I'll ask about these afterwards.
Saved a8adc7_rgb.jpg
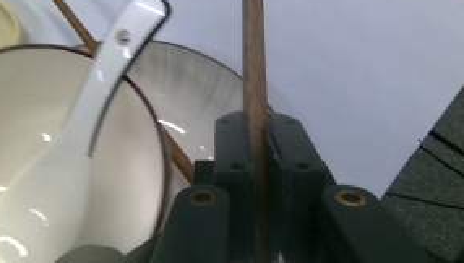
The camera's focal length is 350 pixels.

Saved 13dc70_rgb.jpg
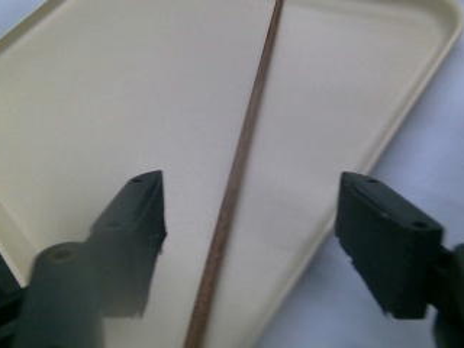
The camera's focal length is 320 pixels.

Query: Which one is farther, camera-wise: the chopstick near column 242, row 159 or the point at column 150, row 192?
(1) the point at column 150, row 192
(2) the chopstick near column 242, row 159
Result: 2
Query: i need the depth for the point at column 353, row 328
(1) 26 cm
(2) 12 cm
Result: 2
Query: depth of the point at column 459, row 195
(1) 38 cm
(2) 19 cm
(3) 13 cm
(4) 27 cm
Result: 3
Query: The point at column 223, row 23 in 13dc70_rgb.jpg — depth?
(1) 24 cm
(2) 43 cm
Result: 1
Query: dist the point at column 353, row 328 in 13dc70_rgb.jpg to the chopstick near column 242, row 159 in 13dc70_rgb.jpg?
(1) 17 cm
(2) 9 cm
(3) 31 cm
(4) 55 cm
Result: 2
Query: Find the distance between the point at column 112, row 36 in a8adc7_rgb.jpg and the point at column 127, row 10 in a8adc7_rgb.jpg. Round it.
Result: 1 cm
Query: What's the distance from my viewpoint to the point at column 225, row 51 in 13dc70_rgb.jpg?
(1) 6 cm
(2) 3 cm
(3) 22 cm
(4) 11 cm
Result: 3
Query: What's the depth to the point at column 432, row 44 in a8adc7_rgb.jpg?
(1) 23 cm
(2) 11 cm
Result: 1
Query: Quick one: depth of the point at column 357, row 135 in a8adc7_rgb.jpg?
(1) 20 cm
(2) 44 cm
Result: 1
